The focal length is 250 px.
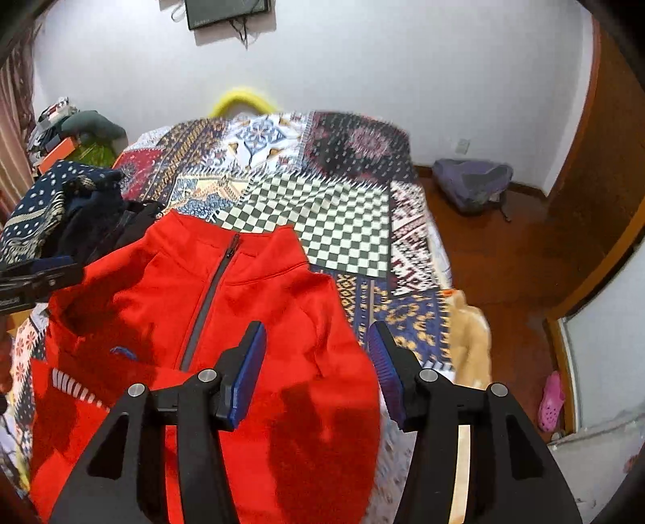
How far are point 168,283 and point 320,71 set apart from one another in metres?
1.128

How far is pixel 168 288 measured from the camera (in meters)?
0.268

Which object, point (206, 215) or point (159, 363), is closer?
point (159, 363)

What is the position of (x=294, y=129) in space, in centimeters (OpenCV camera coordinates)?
(-4.3, -29.9, 47.9)

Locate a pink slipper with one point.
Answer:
(550,397)

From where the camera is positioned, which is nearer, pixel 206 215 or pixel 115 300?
pixel 115 300

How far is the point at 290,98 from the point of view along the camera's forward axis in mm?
1006

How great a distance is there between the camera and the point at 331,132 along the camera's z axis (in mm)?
485

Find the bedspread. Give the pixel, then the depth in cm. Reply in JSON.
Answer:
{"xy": [323, 226], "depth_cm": 39.1}

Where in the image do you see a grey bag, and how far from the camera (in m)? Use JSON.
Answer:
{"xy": [472, 186], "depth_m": 0.981}

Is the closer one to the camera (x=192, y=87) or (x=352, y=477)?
(x=352, y=477)

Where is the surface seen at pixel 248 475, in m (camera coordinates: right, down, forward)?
(-0.051, 0.163, 0.141)

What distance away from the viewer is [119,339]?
0.236 metres

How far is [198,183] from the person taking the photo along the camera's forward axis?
435mm

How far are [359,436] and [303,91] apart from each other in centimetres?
127.4

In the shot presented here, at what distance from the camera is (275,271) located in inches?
11.22

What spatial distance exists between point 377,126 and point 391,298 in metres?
0.428

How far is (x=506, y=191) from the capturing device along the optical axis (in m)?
1.248

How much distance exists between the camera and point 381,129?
0.510 metres

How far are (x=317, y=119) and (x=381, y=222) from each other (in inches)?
11.93
